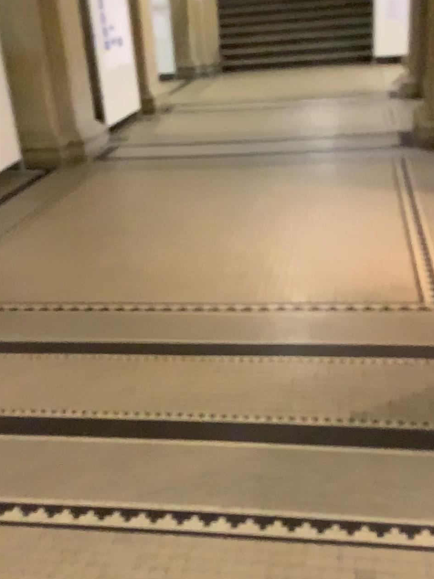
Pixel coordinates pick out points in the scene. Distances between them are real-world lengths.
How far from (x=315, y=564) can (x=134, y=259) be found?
2.56 meters

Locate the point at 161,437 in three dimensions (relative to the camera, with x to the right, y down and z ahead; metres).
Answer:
(-0.19, 0.51, 2.49)

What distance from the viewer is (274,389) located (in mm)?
2719

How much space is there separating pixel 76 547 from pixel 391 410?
1.17 meters

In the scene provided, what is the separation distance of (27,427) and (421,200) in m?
3.16

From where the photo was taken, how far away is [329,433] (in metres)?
2.42

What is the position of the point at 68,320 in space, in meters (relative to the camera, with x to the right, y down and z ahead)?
(-0.71, 0.15, 3.42)

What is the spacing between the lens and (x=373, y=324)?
10.4 ft

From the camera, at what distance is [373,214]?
179 inches

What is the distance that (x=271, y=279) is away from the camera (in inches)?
146

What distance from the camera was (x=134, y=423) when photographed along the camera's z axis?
8.43 feet

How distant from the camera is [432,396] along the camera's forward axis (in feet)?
8.46

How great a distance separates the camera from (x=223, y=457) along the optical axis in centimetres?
235

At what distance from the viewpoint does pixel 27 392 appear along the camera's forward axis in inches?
111

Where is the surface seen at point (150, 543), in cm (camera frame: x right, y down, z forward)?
(-18, 71, 200)
